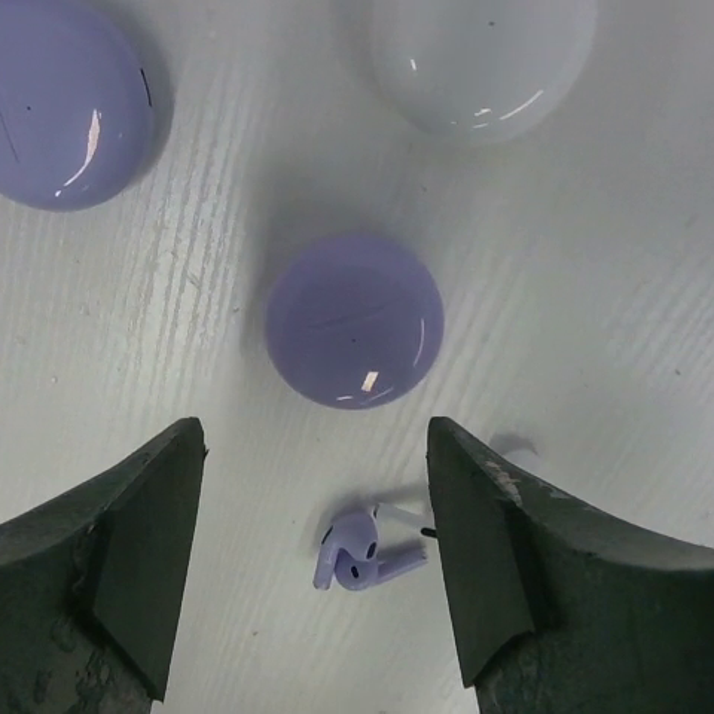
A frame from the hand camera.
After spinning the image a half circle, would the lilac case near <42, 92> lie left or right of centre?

Right.

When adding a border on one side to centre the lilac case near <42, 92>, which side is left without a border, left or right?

Right.

